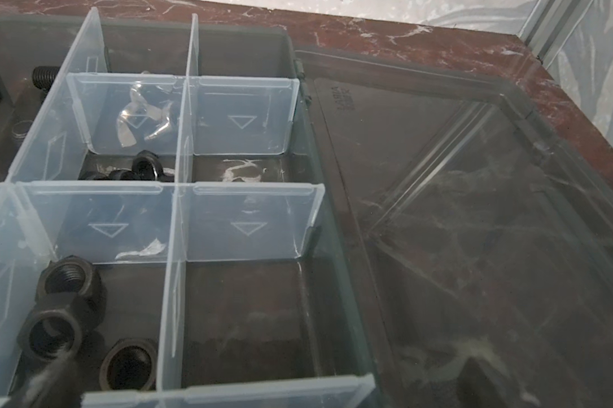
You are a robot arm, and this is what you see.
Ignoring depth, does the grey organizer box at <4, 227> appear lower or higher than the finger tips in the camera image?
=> higher
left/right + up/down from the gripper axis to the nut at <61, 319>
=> 76 millimeters to the left / 29 millimeters down
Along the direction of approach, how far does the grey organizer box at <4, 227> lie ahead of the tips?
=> 55 millimeters
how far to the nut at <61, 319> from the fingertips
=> 92 millimeters
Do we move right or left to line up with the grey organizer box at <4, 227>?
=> left
